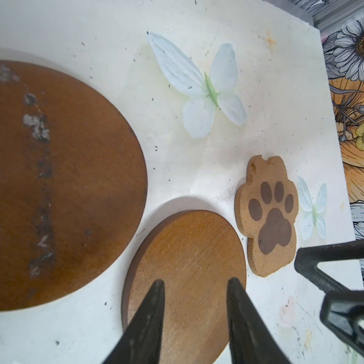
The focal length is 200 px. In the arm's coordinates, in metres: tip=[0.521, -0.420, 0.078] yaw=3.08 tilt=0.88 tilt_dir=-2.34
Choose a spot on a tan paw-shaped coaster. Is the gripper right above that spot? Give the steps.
Tan paw-shaped coaster: pixel (269, 220)
Where the gripper would land: (149, 270)
Error right in the image: about 0.143 m
Error up in the image: about 0.026 m
Image right, in the arm's axes = (cos(yaw), sin(yaw)) = (cos(3.08), sin(3.08)) = (-0.998, 0.062)
Image up, in the arm's axes = (-sin(yaw), cos(yaw)) = (-0.062, -0.998)
Move = error right * image right + error up * image up = 0.143 * (-0.998, 0.062) + 0.026 * (-0.062, -0.998) = (-0.144, -0.017) m
Target = tip + move = (0.521, -0.420) + (-0.144, -0.017) = (0.377, -0.437) m
Distance to move = sqrt((-0.144)^2 + (-0.017)^2) = 0.145 m
Lined up (within 0.02 m)? 0.145 >= 0.02, so no
